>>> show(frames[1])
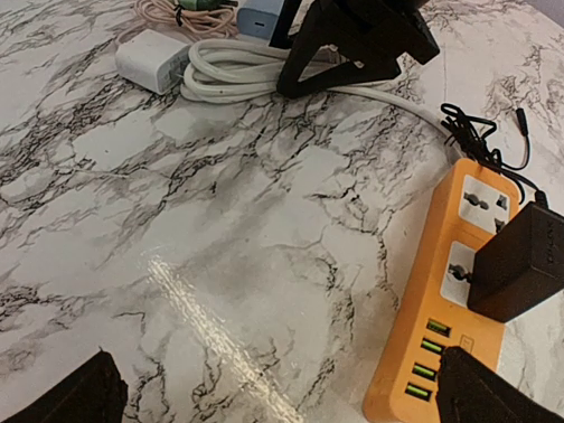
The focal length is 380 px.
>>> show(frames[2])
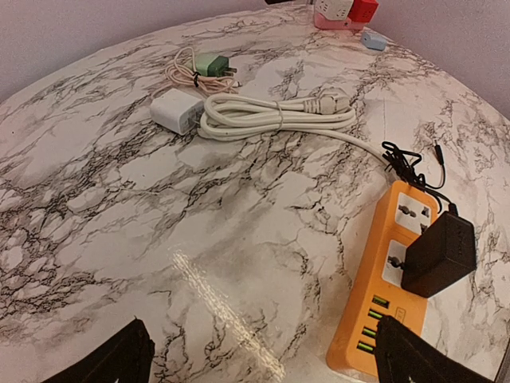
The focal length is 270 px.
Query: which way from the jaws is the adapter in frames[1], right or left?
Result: right
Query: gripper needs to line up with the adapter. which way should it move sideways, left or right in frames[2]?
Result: left
